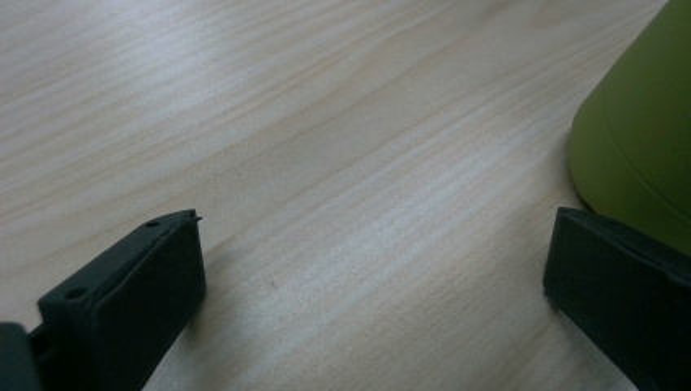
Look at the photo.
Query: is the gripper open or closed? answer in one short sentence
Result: the gripper is open.
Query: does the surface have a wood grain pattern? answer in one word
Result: yes
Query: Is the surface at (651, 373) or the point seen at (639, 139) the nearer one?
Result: the surface at (651, 373)
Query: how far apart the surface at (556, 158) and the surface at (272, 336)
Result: 10.5cm
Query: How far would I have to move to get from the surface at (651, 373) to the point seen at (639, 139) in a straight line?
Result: 5.1cm
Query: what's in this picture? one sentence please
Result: a close-up of a pale wood-grain surface with two dark gripper fingers at the lower edges and part of a rounded green object on the right.
